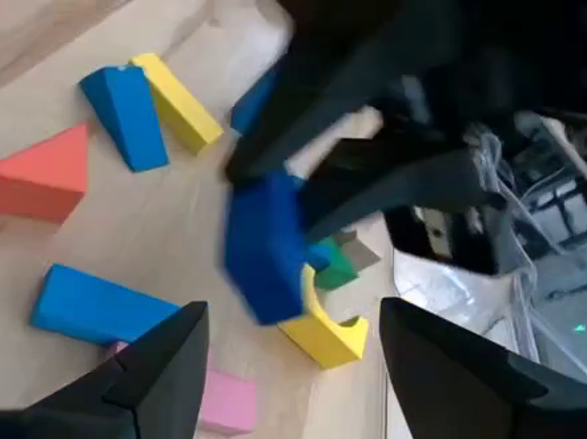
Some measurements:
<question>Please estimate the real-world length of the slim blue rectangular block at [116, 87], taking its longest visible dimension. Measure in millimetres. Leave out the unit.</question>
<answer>62</answer>
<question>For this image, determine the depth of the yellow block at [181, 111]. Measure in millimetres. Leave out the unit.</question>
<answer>281</answer>
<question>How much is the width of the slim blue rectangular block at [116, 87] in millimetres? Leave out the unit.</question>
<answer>30</answer>
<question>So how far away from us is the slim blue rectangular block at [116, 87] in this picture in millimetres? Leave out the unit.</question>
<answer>245</answer>
